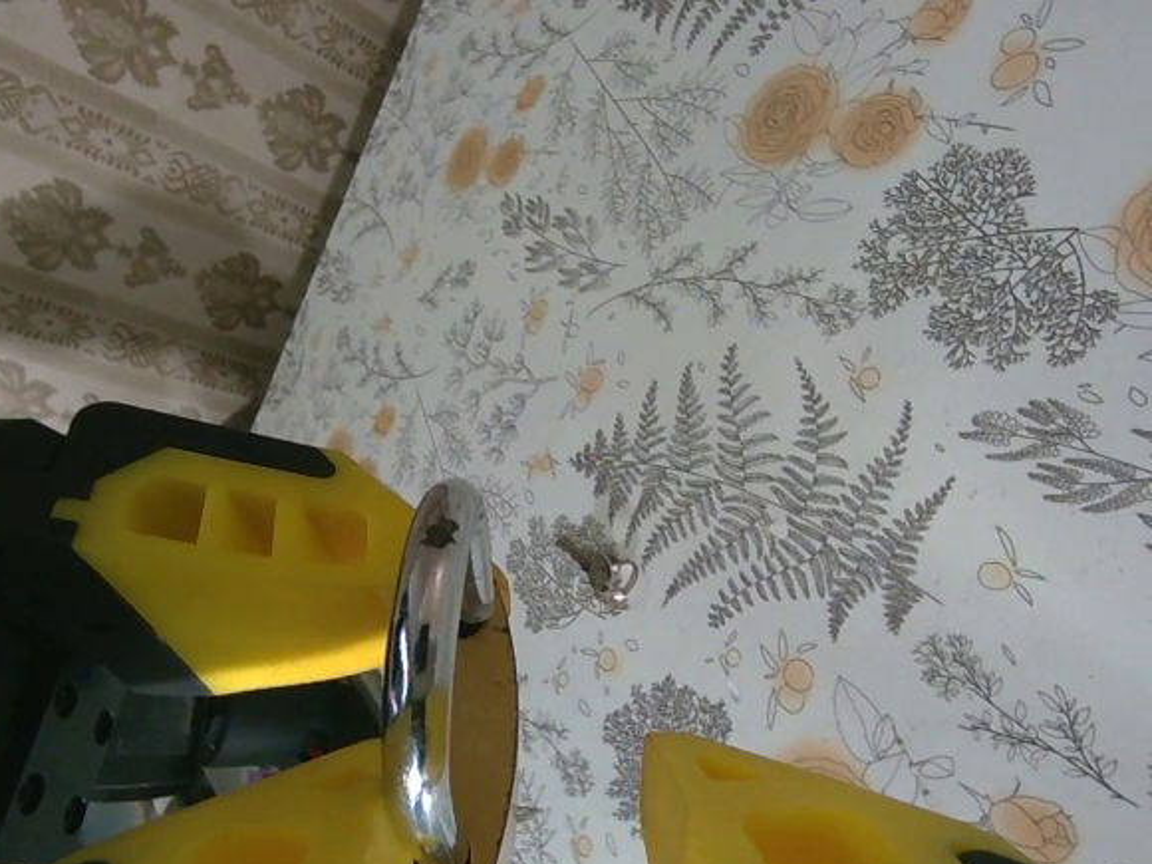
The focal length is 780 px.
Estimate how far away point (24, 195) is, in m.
0.538
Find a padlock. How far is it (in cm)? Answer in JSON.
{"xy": [596, 567], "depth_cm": 31.9}
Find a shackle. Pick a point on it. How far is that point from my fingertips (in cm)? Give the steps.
Where the fingertips would meet: at (531, 771), depth ≈ 9.3 cm
Shackle: at (422, 696), depth ≈ 7.3 cm
Ahead = object depth - fingertip depth = 7.3 - 9.3 = -2.0 cm
Right of the fingertips ≈ -1.1 cm
Down from the fingertips ≈ -1.5 cm
Straight-line distance = sqrt(ahead^2 + right^2 + down^2) = sqrt((-2.0)^2 + (-1.1)^2 + (-1.5)^2) = 2.7 cm
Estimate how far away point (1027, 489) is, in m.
0.214
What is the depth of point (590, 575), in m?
0.322
